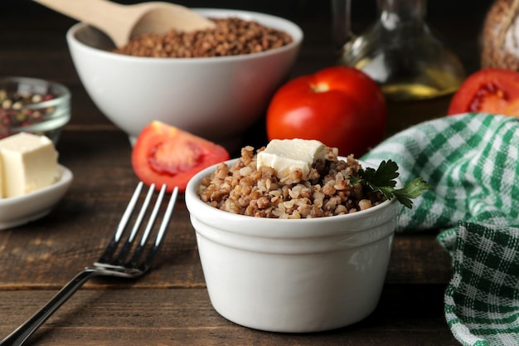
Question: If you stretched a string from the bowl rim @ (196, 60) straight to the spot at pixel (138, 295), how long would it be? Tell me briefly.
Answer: Roughly 7.9 inches in a straight line.

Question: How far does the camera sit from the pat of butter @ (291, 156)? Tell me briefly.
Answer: 24.7 inches.

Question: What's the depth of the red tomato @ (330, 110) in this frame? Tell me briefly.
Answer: I'd estimate 31.4 inches.

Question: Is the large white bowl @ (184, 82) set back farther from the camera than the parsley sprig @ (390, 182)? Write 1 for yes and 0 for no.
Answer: 1

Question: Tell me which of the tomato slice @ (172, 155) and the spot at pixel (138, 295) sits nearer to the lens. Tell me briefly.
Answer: The spot at pixel (138, 295), it seems.

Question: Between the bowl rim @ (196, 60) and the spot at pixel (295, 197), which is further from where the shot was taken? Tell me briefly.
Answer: The more distant is the bowl rim @ (196, 60).

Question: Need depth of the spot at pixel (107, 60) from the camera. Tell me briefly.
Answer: The spot at pixel (107, 60) sits about 32.5 inches away.

